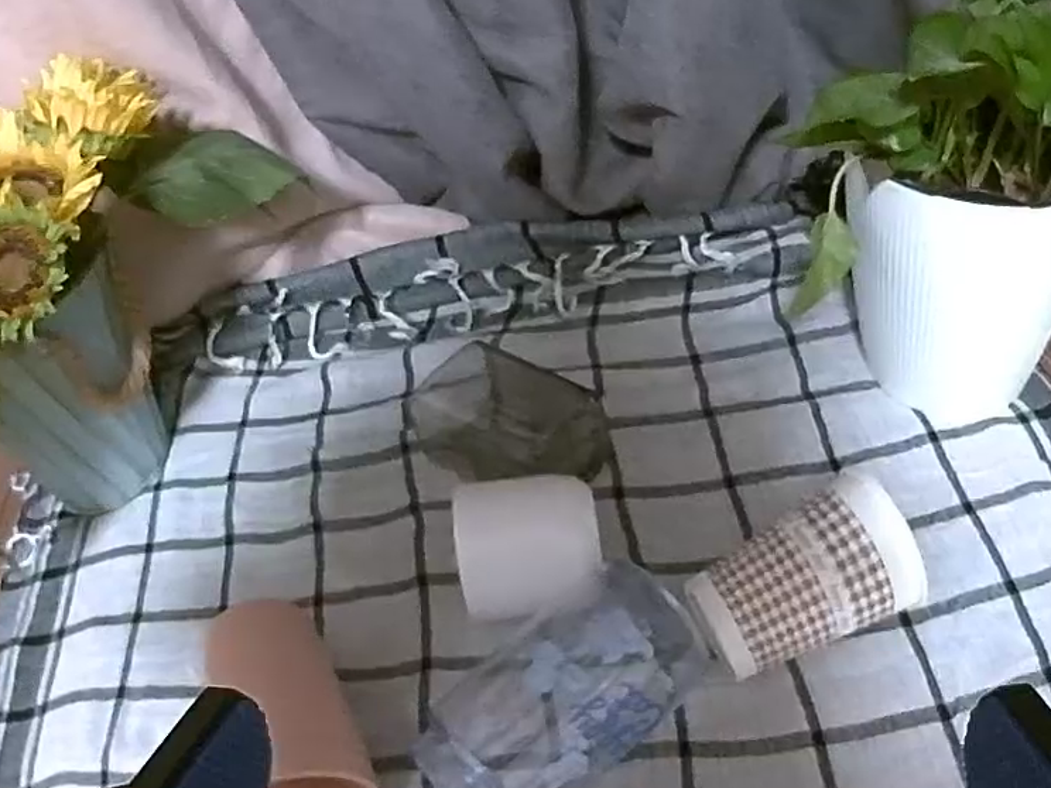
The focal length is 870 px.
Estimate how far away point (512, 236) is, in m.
0.611
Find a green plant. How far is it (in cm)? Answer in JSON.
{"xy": [1014, 141], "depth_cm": 41.8}
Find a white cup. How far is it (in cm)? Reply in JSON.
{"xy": [529, 544], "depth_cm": 40.5}
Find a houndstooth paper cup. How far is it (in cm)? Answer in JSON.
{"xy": [834, 569], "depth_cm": 37.0}
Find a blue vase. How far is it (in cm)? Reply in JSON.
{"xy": [74, 410], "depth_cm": 46.6}
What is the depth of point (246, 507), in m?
0.519
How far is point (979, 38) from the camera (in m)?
0.339
